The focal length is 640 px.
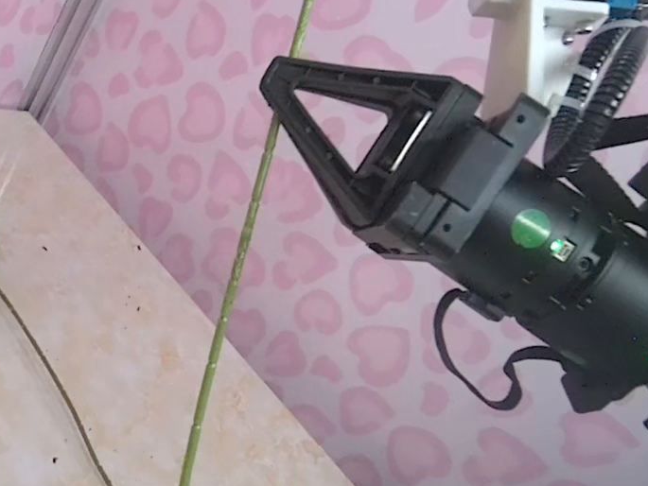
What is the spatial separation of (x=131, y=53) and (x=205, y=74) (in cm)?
12.1

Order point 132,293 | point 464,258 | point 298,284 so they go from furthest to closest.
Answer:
point 298,284 > point 132,293 > point 464,258

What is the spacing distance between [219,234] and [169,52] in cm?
23.3

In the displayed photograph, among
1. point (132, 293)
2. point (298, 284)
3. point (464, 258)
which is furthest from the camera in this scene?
point (298, 284)

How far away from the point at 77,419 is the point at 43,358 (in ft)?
0.201

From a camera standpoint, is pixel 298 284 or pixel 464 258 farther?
pixel 298 284

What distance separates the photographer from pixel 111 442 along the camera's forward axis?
0.511 m

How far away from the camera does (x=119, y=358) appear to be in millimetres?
600

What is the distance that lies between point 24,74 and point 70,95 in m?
0.072

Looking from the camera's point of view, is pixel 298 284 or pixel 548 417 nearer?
pixel 548 417

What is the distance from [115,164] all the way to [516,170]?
2.278 feet

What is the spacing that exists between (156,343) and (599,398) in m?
0.455

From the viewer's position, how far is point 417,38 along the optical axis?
2.465 feet

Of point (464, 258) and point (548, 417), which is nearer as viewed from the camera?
point (464, 258)

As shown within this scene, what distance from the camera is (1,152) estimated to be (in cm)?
72.5

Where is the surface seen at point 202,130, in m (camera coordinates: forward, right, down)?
(0.837, -0.164, -0.137)

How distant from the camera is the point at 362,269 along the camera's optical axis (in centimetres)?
79.0

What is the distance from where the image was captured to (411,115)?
0.996ft

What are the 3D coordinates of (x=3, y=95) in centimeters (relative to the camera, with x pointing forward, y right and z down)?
(84.3, -45.7, -20.2)

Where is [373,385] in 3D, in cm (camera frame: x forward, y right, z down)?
(79.8, 4.9, 16.1)

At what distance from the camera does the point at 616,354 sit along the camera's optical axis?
1.013 ft

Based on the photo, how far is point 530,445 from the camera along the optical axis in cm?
75.3

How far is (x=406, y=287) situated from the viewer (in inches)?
30.59
